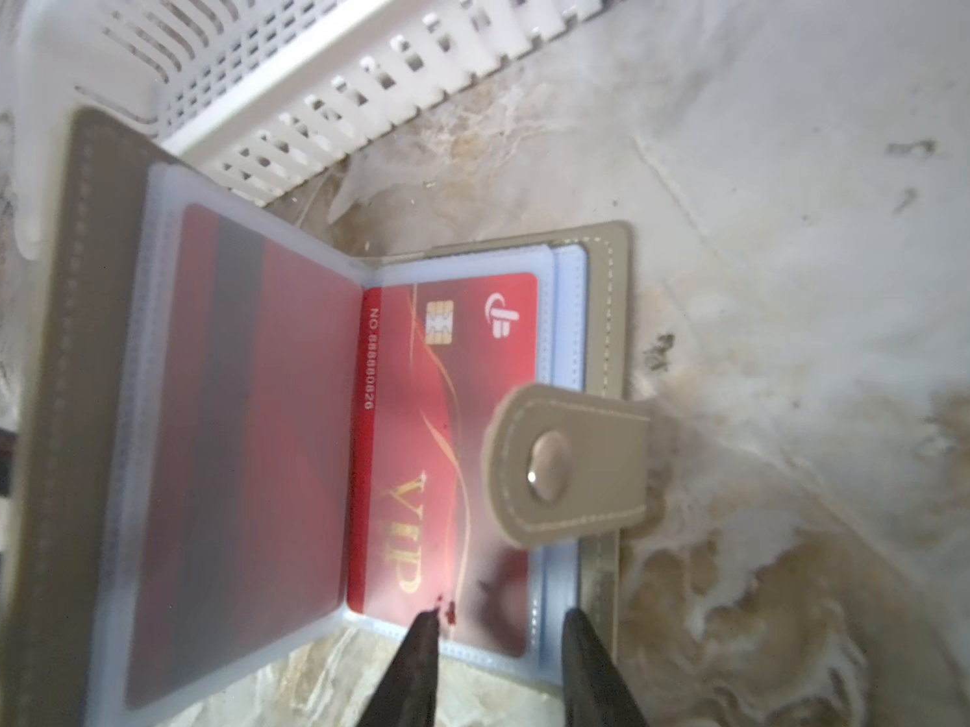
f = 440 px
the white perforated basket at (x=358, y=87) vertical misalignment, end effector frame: Up 10 centimeters.
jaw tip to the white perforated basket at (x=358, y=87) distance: 13 centimeters.
